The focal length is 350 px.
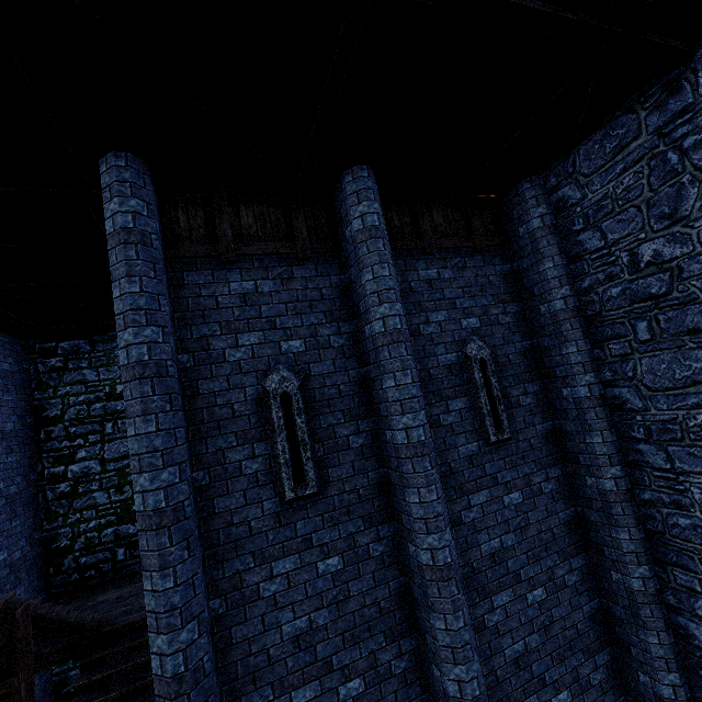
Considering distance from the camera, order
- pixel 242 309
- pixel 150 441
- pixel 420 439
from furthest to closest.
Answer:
pixel 242 309, pixel 420 439, pixel 150 441

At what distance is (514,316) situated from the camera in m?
6.53

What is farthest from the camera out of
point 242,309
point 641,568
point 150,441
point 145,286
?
point 641,568

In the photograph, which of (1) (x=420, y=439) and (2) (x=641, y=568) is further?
(2) (x=641, y=568)

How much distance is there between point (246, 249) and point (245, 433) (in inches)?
101

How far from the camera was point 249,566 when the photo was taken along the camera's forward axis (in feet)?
14.4

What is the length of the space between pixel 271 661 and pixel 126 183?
5.88 meters

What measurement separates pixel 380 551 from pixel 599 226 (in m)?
5.93

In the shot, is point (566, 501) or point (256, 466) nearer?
point (256, 466)

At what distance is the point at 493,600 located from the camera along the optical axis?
17.5 ft

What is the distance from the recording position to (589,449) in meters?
5.80

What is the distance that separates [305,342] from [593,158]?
17.4ft

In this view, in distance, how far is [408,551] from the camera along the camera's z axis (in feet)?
15.6

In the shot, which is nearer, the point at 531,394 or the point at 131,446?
the point at 131,446

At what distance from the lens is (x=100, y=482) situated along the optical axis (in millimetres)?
9938

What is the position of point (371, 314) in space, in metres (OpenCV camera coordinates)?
(0.28, -0.51, 4.89)

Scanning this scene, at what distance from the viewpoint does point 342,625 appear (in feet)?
15.1

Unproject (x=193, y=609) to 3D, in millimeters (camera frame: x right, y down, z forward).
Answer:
(-1567, 2571, 3494)

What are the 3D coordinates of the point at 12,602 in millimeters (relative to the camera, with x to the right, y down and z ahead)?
(-4651, 3460, 4824)

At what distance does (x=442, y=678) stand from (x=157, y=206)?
7028 millimetres

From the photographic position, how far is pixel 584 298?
5.88m

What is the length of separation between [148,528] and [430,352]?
4.40 meters

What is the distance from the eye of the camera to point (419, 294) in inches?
234
